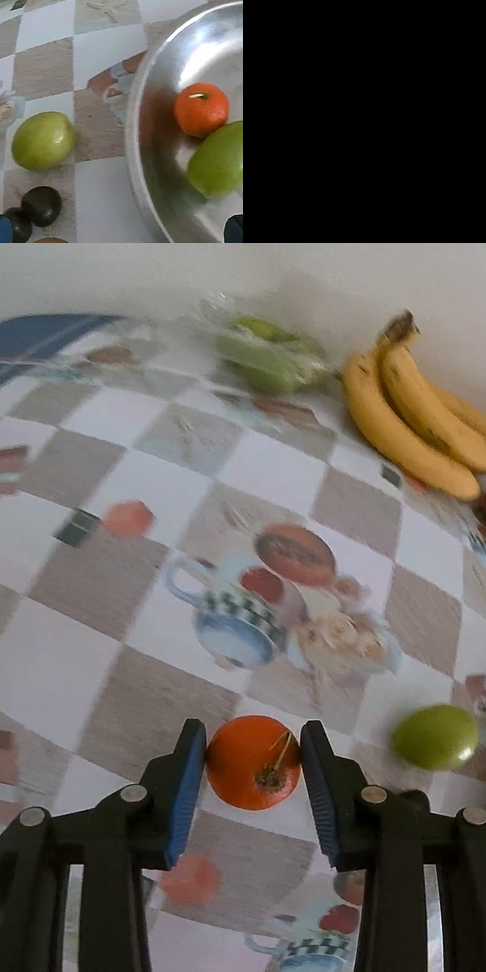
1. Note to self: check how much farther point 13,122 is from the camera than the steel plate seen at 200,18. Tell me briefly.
Depth-wise, point 13,122 exceeds the steel plate seen at 200,18 by 0.035 m.
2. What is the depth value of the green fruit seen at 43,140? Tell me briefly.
The depth of the green fruit seen at 43,140 is 0.158 m.
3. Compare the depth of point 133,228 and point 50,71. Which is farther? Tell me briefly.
Comparing point 50,71 and point 133,228, the more distant object is point 50,71.
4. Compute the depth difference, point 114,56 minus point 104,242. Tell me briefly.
From the viewpoint, point 114,56 is farther than point 104,242 by approximately 0.056 m.
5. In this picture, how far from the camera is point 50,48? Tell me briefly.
The camera is separated from point 50,48 by 0.229 m.
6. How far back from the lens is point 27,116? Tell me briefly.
In this image, the depth of point 27,116 is roughly 0.206 m.
